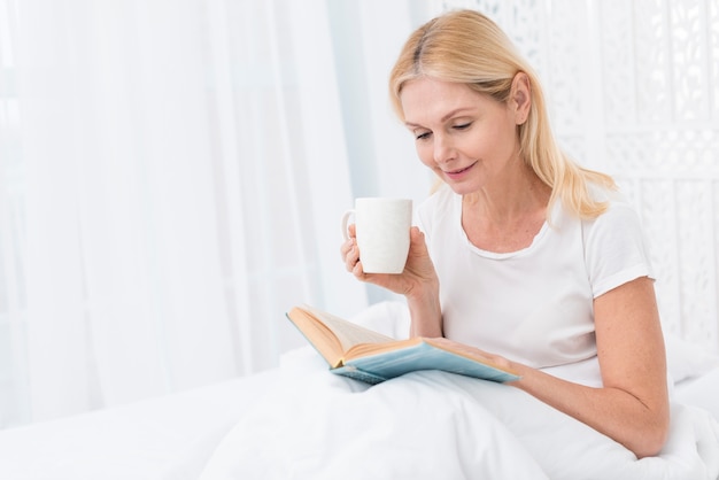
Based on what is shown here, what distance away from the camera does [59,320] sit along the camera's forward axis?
8.42 ft

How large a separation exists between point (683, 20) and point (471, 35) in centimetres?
113

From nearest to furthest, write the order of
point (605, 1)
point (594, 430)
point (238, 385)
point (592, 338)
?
point (594, 430)
point (592, 338)
point (238, 385)
point (605, 1)

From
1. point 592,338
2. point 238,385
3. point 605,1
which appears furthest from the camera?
point 605,1

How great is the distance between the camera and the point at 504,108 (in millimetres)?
1379

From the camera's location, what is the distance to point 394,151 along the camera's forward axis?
10.4 feet

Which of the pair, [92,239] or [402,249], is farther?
[92,239]

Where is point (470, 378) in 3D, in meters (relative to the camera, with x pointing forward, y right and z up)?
(1.16, 0.15, -0.18)

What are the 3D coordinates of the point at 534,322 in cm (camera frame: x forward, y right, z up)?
(142, 28, -13)

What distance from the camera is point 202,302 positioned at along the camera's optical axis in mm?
2799

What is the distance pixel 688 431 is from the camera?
1285 millimetres

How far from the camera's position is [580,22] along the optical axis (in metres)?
2.55

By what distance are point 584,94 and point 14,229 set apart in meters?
1.71

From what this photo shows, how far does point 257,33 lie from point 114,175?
2.31 ft

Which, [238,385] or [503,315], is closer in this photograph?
[503,315]

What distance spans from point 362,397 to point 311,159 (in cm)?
199

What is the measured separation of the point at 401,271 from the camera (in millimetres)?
1325

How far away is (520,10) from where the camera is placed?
9.25ft

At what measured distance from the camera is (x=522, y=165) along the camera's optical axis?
1.46 m

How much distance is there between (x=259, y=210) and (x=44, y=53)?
85 cm

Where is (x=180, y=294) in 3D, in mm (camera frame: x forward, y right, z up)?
(2766, -566, -173)

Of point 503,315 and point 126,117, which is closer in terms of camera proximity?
point 503,315

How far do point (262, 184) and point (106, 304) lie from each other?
664 mm
